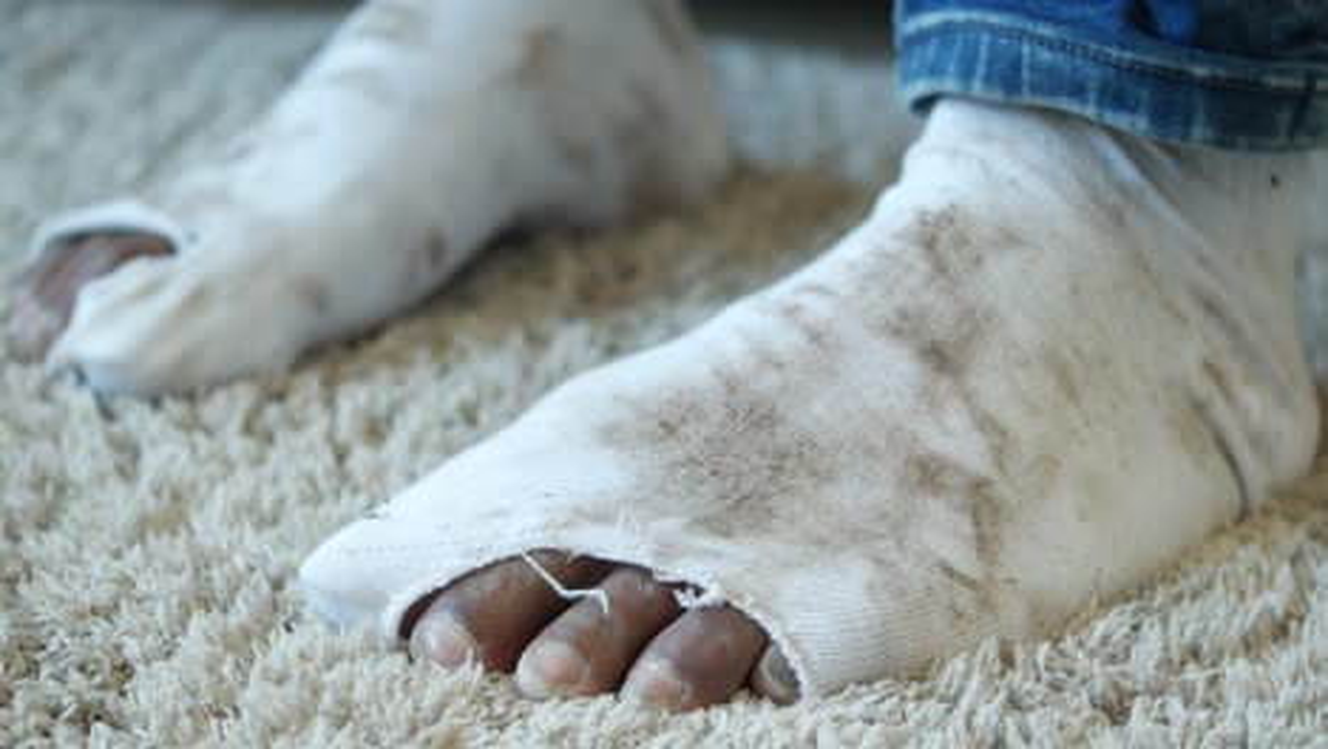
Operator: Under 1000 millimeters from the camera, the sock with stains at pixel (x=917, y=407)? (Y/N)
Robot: Y
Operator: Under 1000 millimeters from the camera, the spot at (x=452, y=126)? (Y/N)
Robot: Y
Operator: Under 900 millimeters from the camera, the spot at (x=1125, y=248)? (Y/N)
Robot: Y
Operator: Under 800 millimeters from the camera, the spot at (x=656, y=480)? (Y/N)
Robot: Y
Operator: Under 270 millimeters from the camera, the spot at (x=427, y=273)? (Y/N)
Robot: N
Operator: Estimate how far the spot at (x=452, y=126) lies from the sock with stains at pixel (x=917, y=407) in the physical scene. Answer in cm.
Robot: It's about 20.6 centimeters.
